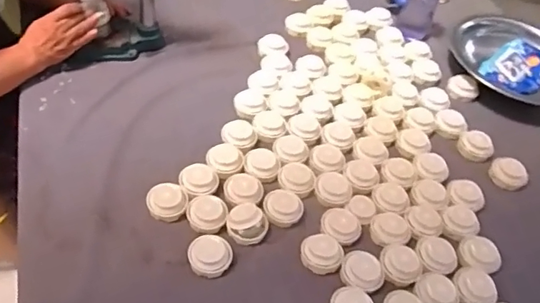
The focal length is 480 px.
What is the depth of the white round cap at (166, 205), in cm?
72.6
